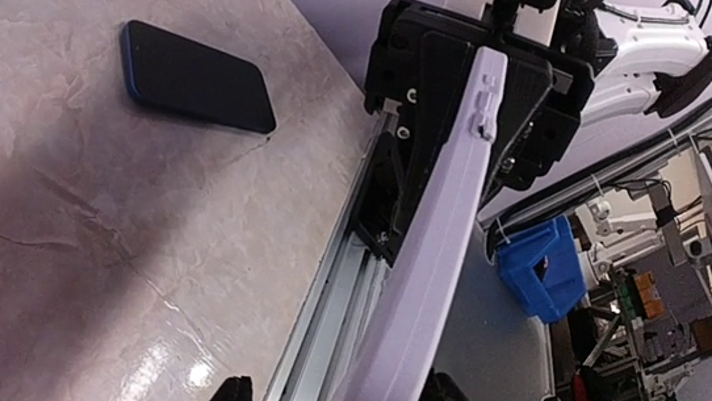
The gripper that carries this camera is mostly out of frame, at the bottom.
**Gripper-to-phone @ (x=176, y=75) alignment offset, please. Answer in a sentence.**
I'd say 111 mm left and 5 mm up.

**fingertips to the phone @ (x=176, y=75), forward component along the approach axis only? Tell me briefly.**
253 mm from the fingertips.

